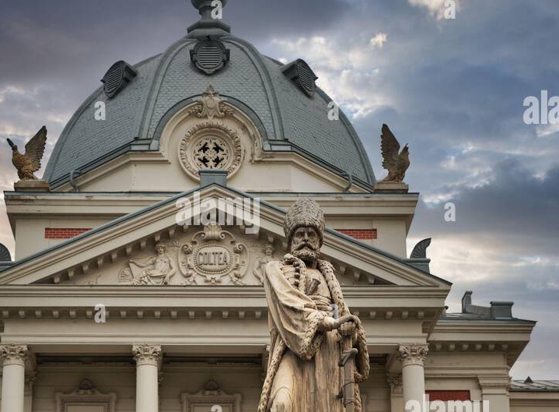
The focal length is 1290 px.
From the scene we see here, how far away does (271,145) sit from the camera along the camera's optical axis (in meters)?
46.9

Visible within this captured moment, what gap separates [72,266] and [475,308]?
561 inches

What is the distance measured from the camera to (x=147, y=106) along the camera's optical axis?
48.7 metres

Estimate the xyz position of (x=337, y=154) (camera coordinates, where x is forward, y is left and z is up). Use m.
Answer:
(49.66, -2.22, 1.96)

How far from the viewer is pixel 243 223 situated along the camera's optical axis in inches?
1471

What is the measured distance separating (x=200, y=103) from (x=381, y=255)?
11.6 m

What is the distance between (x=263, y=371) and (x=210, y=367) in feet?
6.07

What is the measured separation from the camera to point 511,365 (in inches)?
1623

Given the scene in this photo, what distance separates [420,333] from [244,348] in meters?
5.12

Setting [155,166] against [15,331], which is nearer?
[15,331]

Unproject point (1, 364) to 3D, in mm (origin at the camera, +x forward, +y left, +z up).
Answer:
(38876, 8462, -4820)

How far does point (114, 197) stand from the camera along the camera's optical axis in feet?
144

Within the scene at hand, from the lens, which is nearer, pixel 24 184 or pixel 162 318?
pixel 162 318

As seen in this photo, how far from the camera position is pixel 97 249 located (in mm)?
36649

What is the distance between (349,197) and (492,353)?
25.4 ft

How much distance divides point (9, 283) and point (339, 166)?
16.7m

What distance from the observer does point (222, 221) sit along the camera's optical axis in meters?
37.6

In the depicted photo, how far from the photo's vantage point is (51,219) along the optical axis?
4372 centimetres

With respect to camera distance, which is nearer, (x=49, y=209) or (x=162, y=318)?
(x=162, y=318)

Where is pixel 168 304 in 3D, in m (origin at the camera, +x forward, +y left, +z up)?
(36.48, 3.15, -2.77)

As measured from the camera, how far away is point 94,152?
160ft
